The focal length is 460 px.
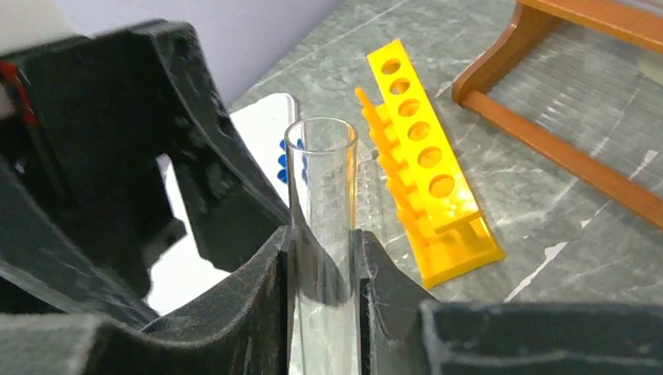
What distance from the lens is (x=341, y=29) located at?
696 mm

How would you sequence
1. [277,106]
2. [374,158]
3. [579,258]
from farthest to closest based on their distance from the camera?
[277,106]
[374,158]
[579,258]

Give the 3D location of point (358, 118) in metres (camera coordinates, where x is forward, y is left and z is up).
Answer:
(0.585, -0.034, 0.088)

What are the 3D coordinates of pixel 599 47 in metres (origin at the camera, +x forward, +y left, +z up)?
(0.472, -0.282, 0.148)

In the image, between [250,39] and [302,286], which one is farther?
[250,39]

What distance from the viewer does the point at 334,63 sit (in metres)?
0.66

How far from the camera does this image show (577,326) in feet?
0.11

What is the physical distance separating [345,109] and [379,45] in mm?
114

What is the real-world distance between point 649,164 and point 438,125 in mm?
187

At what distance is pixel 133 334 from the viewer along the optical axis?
4.2cm

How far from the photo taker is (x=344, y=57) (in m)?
0.66

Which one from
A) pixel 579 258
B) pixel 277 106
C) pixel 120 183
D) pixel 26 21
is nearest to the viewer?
pixel 26 21

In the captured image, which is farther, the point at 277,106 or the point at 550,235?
the point at 277,106

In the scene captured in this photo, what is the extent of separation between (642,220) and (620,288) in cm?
6.3

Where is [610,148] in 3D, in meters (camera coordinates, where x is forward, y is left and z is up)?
(0.415, -0.258, 0.036)

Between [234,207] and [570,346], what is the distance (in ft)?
0.51

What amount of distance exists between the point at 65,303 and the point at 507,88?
1.584ft

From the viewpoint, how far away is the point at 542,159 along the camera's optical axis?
44.1 cm

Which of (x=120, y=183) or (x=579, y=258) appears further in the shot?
(x=579, y=258)

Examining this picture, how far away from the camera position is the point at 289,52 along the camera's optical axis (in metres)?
0.73

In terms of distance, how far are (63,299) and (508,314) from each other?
0.387 feet

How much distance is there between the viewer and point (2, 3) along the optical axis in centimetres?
13.9

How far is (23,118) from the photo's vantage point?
14.3 cm
